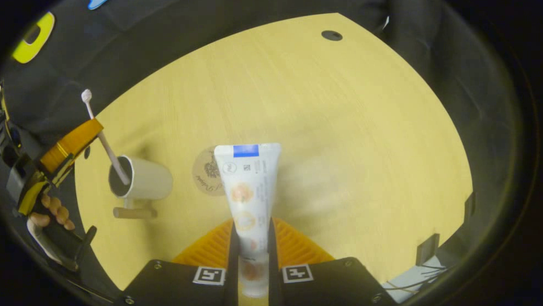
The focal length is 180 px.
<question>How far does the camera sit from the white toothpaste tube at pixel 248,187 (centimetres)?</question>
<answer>10.5 cm</answer>
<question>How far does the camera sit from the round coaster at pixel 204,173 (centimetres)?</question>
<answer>29.5 cm</answer>
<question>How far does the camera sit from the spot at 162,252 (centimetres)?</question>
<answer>25.7 cm</answer>
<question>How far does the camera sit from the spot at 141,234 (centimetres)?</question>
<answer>27.1 cm</answer>
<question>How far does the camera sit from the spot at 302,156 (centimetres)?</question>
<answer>28.2 cm</answer>
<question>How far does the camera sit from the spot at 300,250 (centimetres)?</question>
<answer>9.3 cm</answer>
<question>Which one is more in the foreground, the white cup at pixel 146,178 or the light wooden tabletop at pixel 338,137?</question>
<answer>The white cup</answer>
